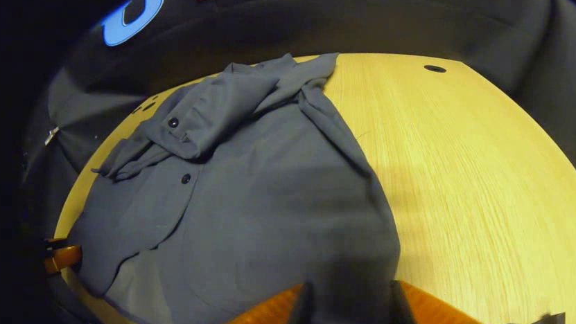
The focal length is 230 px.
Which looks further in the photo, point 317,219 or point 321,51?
point 321,51

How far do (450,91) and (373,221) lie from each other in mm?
334

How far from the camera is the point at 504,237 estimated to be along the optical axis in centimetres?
10.5

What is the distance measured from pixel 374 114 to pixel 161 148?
0.311 m

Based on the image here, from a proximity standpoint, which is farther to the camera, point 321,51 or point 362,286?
point 321,51

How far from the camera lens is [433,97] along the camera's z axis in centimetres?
29.3

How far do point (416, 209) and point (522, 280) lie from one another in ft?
0.399

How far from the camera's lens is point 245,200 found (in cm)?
20.2

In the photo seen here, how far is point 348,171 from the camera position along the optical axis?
197mm

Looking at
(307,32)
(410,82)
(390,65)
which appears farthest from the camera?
(307,32)

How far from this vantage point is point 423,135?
0.731 feet

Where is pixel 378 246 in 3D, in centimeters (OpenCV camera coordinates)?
(6.3, 6.9, 13.8)

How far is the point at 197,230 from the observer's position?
19.0 centimetres

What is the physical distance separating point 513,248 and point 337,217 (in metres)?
0.158

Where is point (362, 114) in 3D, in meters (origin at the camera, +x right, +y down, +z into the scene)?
(0.095, -0.075, 0.280)

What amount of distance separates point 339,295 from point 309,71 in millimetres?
388

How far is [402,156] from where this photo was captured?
20.4 centimetres

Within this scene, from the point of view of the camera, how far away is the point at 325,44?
0.548m

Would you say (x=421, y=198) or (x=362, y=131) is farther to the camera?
(x=362, y=131)

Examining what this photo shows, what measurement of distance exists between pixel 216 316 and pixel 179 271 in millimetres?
62

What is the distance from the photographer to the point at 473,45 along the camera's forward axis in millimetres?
396

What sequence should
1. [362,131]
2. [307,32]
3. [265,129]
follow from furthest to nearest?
[307,32] → [265,129] → [362,131]

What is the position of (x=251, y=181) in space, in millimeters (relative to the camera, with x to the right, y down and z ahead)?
(-36, 21, 216)
